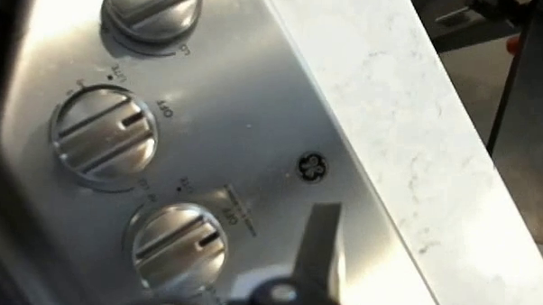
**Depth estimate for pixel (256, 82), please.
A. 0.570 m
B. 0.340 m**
B

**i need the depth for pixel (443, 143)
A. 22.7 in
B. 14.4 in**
B

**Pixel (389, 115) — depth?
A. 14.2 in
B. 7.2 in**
A

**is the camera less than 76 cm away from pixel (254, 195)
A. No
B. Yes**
B

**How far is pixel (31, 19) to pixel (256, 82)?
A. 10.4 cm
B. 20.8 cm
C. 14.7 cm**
A

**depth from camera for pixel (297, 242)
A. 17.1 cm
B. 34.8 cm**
B

